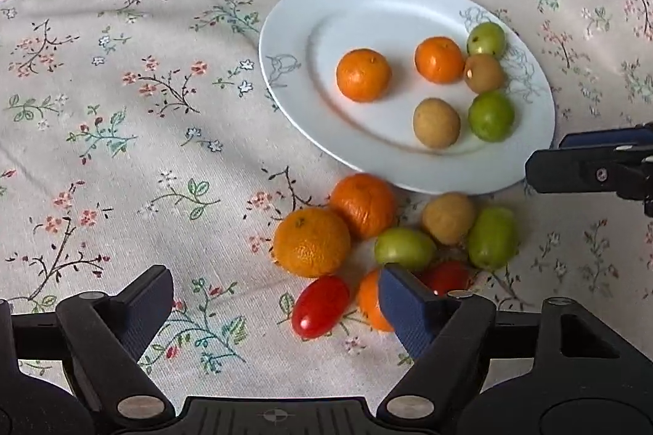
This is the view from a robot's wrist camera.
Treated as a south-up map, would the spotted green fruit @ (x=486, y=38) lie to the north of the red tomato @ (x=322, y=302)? No
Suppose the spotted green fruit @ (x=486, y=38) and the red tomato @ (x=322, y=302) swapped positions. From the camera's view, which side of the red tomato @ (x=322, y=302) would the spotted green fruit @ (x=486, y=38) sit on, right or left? Left
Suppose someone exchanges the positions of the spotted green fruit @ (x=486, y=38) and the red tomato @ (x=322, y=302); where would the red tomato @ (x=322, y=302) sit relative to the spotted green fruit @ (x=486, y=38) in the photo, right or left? Right
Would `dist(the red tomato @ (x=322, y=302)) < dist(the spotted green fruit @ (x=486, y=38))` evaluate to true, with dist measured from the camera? Yes
